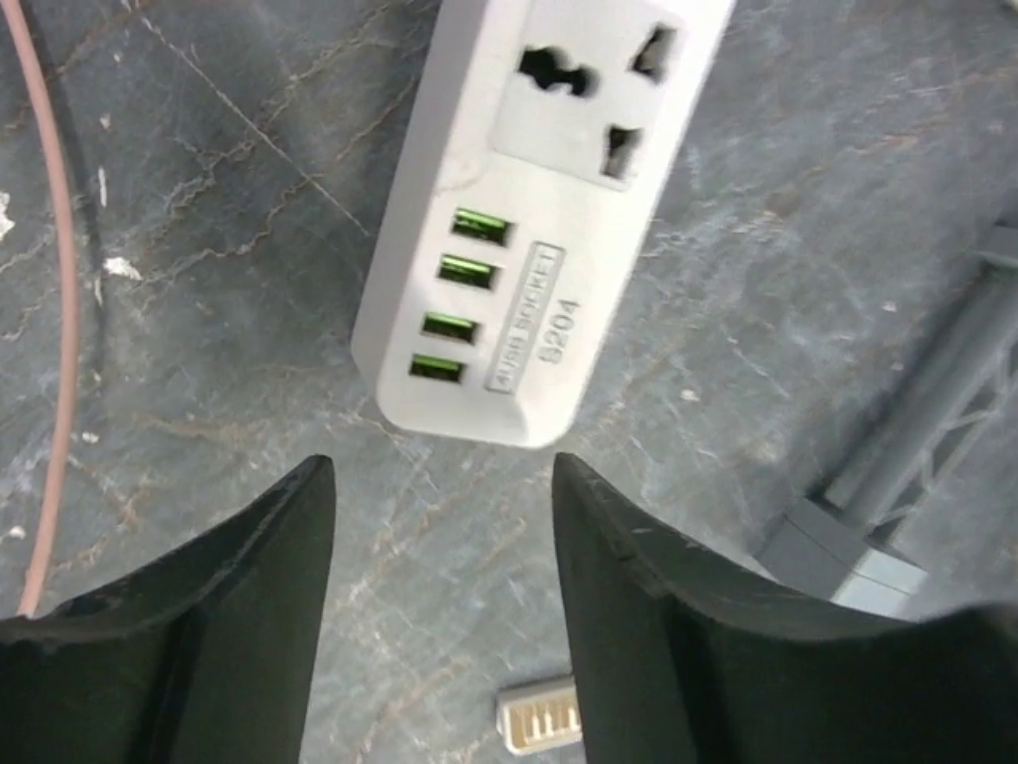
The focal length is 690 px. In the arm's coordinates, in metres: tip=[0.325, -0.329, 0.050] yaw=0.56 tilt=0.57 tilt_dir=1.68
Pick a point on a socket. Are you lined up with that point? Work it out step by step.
Socket: at (563, 80)
Spot straight below the gripper: (403, 404)
Gap right in the picture ≈ 0.027 m
Gap up in the picture ≈ 0.077 m
Picture right, in the arm's axes = (cos(yaw), sin(yaw)) = (cos(0.56), sin(0.56)) = (0.847, 0.531)
Picture up, in the arm's axes = (-sin(yaw), cos(yaw)) = (-0.531, 0.847)
Move = gap right * picture right + gap up * picture up = 0.027 * (0.847, 0.531) + 0.077 * (-0.531, 0.847) = (-0.018, 0.080) m
Target = tip + move = (0.325, -0.329) + (-0.018, 0.080) = (0.307, -0.249) m
Length of the move = sqrt((-0.018)^2 + 0.080^2) = 0.082 m
Lined up (within 0.02 m)? 0.082 >= 0.02, so no
